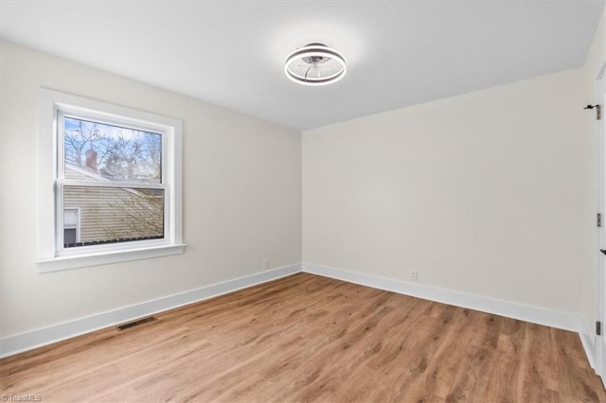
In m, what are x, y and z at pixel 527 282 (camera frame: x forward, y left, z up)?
(2.91, -2.40, -0.86)

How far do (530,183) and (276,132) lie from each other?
3444 mm

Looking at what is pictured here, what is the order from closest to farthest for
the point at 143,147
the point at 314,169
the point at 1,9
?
the point at 1,9, the point at 143,147, the point at 314,169

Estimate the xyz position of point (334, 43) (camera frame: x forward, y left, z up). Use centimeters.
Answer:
(225, -26, 131)

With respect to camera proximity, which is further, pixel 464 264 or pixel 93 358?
pixel 464 264

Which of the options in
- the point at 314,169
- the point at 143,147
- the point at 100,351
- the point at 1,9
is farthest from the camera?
the point at 314,169

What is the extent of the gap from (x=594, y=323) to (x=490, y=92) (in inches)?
95.1

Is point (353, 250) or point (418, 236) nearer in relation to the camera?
point (418, 236)

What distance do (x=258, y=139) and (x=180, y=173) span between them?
4.51 ft

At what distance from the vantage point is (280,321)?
114 inches

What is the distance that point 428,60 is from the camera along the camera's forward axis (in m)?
2.51

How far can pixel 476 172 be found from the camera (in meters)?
3.21

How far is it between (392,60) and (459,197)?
73.0 inches

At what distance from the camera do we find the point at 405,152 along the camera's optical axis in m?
3.79

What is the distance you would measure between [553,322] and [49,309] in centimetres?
479

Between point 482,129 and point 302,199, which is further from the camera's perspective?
point 302,199

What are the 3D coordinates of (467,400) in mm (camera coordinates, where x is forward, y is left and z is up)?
(1744, -1050, -1274)

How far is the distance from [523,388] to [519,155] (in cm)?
224

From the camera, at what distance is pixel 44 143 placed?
94.8 inches

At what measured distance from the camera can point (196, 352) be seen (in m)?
2.30

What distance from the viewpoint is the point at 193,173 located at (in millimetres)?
3477

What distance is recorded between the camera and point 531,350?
2322 mm

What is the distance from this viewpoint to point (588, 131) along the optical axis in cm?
247
